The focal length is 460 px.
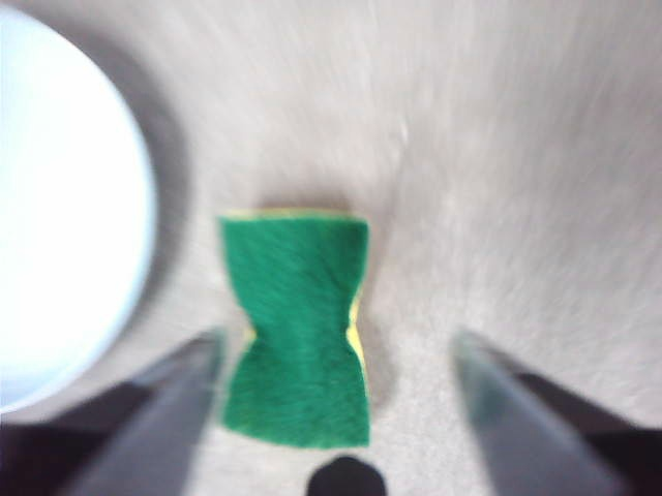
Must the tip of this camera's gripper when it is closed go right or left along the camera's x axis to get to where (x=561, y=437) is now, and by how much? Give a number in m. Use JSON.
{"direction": "right", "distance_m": 0.039}

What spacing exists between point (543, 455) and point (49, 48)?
0.26m

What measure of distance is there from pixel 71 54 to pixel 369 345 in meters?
0.20

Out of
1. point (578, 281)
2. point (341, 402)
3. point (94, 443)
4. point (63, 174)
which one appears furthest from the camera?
point (63, 174)

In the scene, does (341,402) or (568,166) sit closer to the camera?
(341,402)

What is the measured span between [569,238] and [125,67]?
0.780 ft

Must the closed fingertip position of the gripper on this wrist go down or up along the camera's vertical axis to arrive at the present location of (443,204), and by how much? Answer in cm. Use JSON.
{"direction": "up", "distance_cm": 4.7}

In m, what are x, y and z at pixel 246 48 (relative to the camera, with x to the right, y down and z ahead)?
(-0.047, -0.101, 0.238)

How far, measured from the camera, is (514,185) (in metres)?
0.22

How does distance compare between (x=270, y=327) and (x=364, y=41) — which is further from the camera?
(x=364, y=41)

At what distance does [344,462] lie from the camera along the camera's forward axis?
22.8 cm

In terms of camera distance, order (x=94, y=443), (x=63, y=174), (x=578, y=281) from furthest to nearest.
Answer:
(x=63, y=174) → (x=578, y=281) → (x=94, y=443)

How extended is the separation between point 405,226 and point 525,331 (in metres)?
0.07

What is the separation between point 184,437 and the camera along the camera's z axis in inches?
4.14

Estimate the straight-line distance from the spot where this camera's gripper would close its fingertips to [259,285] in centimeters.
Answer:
7.7

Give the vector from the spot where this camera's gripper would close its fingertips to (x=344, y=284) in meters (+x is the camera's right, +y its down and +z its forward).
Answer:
(0.003, -0.010, 0.066)

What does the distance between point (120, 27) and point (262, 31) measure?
0.249ft

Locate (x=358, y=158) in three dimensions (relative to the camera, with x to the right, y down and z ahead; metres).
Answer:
(0.009, -0.044, 0.231)

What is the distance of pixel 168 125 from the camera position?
242 millimetres

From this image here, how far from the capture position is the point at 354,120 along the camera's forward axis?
0.23 meters

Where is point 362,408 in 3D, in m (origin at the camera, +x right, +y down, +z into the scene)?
(0.010, 0.069, 0.198)

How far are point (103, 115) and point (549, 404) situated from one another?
0.754 feet

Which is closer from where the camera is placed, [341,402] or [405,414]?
[341,402]

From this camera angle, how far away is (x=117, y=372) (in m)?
0.24

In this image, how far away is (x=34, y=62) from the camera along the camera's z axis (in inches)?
9.31

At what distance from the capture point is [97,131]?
23.6 cm

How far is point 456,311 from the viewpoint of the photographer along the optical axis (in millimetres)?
224
